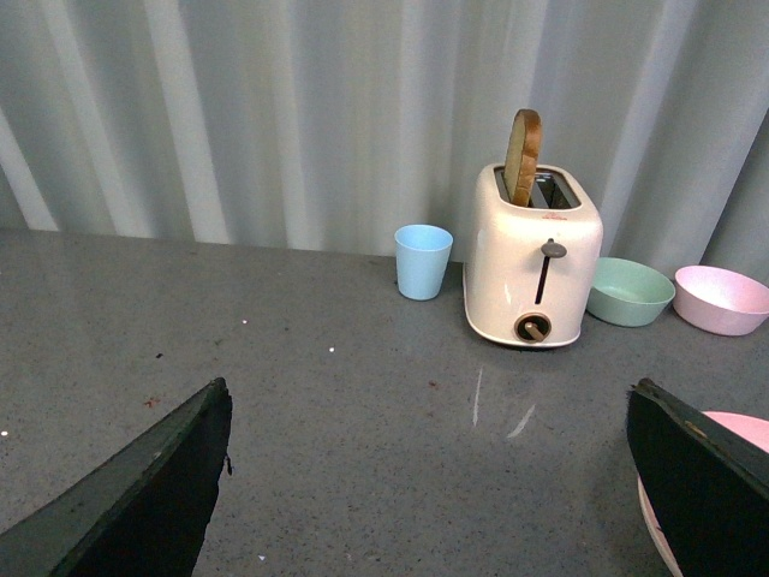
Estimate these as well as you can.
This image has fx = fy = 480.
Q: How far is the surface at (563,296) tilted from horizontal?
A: 88°
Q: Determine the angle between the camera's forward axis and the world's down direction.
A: 59°
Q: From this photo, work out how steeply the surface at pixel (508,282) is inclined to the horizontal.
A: 89°
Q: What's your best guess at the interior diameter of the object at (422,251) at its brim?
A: 70 mm
